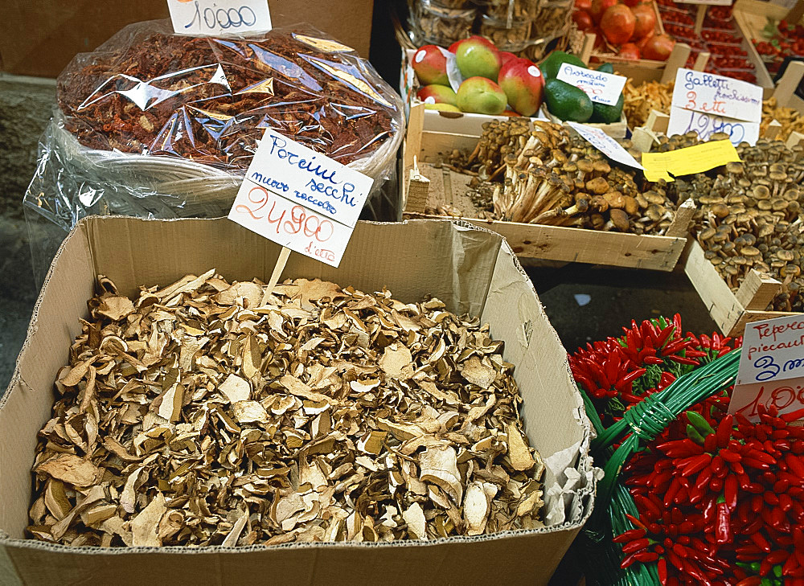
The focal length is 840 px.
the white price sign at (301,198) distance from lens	89.9 cm
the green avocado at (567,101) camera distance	131.0 cm
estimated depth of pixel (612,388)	89.7 cm
